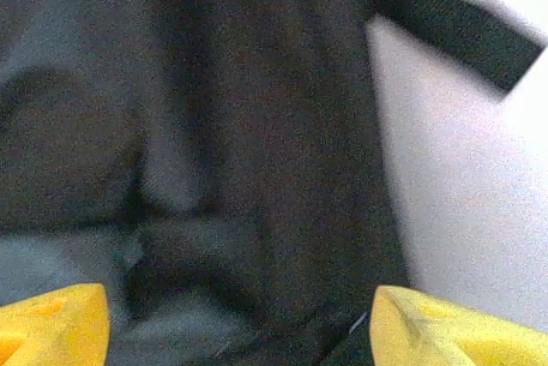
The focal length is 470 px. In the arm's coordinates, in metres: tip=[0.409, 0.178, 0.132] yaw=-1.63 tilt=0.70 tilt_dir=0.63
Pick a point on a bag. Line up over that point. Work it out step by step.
Bag: pixel (118, 91)
Spot straight below the gripper: (348, 247)
Offset right in the image: about -0.085 m
Offset up in the image: about 0.057 m
Image right, in the arm's axes = (cos(yaw), sin(yaw)) = (cos(-1.63), sin(-1.63)) = (-0.059, -0.998)
Image up, in the arm's axes = (-sin(yaw), cos(yaw)) = (0.998, -0.059)
Move = offset right * image right + offset up * image up = -0.085 * (-0.059, -0.998) + 0.057 * (0.998, -0.059) = (0.062, 0.081) m
New position = tip + move = (0.409, 0.178) + (0.062, 0.081) = (0.471, 0.259) m
Distance to move = sqrt(0.062^2 + 0.081^2) = 0.102 m
Already lined up (within 0.02 m)? 0.102 >= 0.02, so no
